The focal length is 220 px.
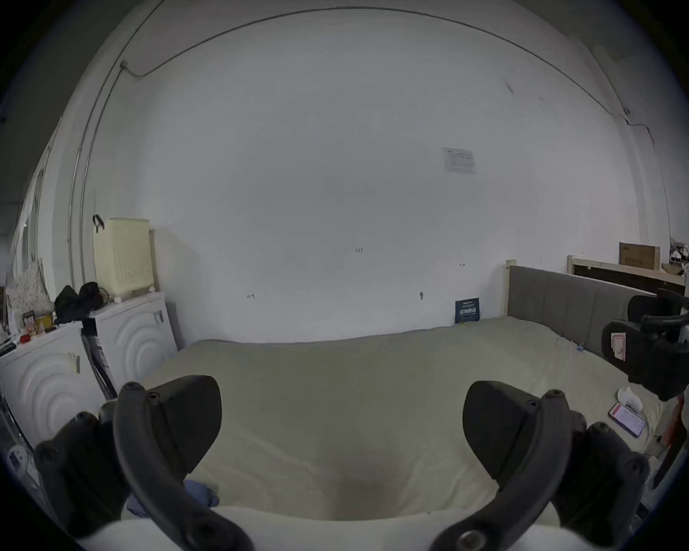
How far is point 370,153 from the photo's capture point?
108.2 centimetres

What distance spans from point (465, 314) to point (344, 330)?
2.449 ft

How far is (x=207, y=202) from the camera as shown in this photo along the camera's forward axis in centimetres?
111.3

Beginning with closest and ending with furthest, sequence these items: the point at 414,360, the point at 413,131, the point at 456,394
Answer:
the point at 456,394 → the point at 414,360 → the point at 413,131

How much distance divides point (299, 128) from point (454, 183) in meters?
0.96

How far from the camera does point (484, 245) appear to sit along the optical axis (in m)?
1.14

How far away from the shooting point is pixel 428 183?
1.10 metres

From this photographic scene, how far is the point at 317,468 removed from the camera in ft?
1.18

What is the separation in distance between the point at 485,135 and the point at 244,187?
1.55m

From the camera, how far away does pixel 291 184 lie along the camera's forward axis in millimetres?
1107

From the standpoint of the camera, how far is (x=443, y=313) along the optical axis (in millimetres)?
1191

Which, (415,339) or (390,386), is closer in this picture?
(390,386)

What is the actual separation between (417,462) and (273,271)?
3.554ft

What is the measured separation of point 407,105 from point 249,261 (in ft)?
4.42

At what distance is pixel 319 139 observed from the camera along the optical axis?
42.22 inches

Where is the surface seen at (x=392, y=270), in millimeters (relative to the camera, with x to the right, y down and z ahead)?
(260, -26, 1163)

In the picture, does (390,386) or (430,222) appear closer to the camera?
(390,386)

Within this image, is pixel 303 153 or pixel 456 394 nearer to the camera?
pixel 456 394

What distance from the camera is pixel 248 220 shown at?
1131mm

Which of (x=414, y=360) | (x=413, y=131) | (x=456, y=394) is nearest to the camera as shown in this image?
(x=456, y=394)

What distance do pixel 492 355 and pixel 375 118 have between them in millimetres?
1361

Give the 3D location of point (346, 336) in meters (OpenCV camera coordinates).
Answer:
(0.013, 0.345, 1.203)

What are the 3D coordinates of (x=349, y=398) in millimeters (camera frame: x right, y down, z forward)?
(15, 398, 631)
